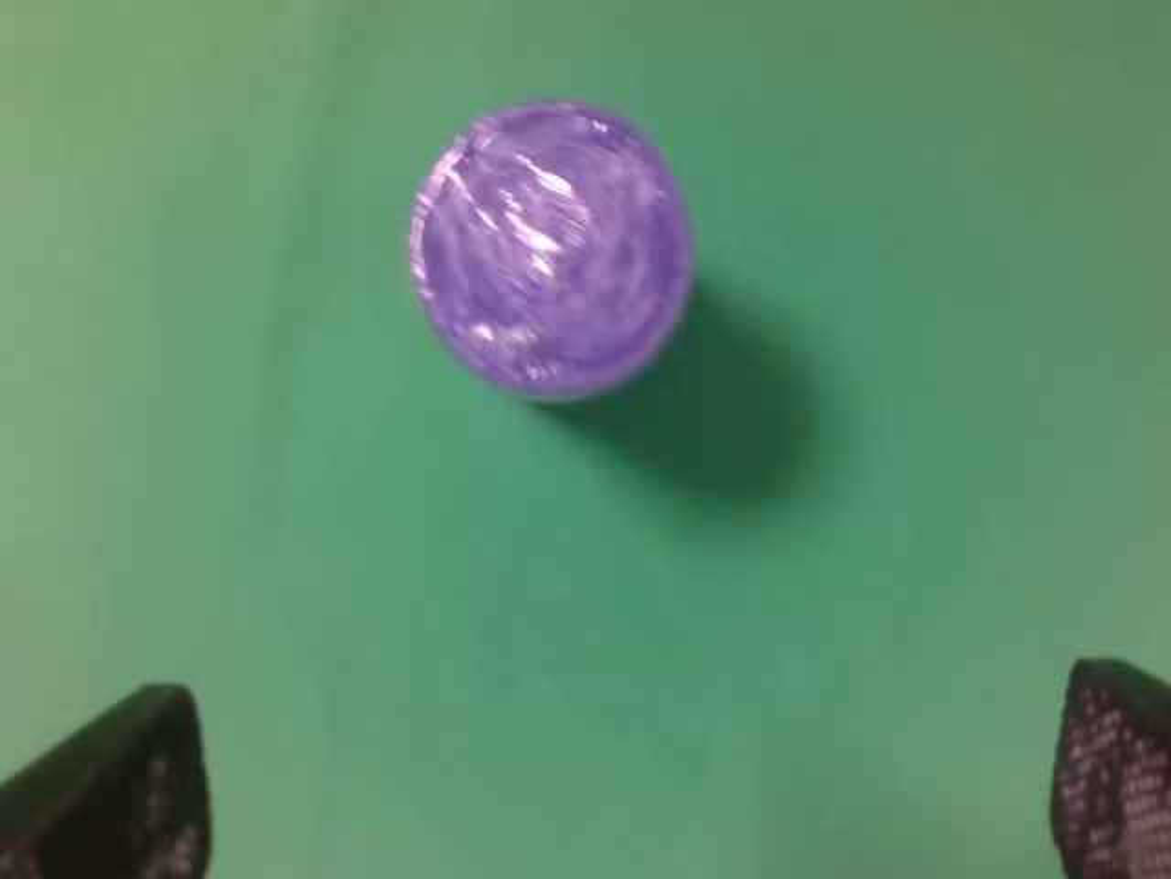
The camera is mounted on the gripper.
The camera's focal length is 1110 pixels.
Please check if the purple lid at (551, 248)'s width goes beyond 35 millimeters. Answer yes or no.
yes
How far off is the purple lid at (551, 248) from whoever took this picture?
The depth is 9.6 inches.
